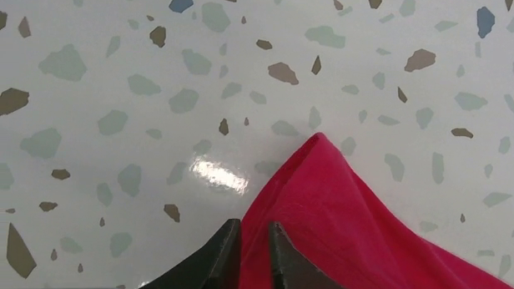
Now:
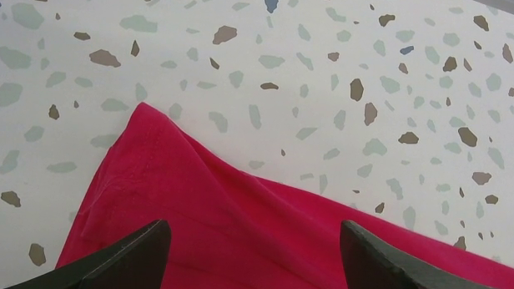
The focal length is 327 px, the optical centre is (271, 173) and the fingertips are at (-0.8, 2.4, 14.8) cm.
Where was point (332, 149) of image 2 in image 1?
out of view
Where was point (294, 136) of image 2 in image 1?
[481, 201]
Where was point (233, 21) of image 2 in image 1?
[433, 44]
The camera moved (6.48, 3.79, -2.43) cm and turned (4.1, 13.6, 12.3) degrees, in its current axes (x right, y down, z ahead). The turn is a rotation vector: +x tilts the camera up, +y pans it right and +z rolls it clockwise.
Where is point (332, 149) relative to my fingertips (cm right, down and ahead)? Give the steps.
Match in image 1: out of view, so can't triangulate
Depth ~ 25.5 cm
Right of the camera = (x - centre x) * depth / focal length = (332 - 271) * 25.5 / 327 = 4.8 cm
Down from the camera = (y - centre y) * depth / focal length = (149 - 173) * 25.5 / 327 = -1.9 cm
From the fingertips = (right, down, depth) - fingertips = (4.8, -1.9, 25.5) - (-0.8, 2.4, 14.8) = (5.6, -4.3, 10.7) cm
Would closing now pinch that exact spot? no
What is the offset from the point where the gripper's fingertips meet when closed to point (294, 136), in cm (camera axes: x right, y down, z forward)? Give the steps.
Match in image 1: (481, 201)
Lens distortion: small
With the camera's turn undone = (481, 201) rotated by (-4.1, -13.6, -12.3) degrees = (389, 187)
Disparity in x = 389 - 294 = 95 px
Pixels from centre = 389 - 271 = 118 px
Depth = (focal length * move right - pixels from centre * move ahead) / disparity = (327 * 6.48 - 118 * (-2.43)) / 95 = (2118.96 - (-286.74)) / 95 = 2405.7 / 95 = 25.3 cm
Right of the camera = (x - centre x) * depth / focal length = (294 - 271) * 25.3 / 327 = 1.8 cm
Down from the camera = (y - centre y) * depth / focal length = (136 - 173) * 25.3 / 327 = -2.9 cm
From the fingertips = (right, down, depth) - fingertips = (1.8, -2.9, 25.3) - (-0.8, 2.4, 14.8) = (2.6, -5.3, 10.5) cm
Would closing now pinch that exact spot? no
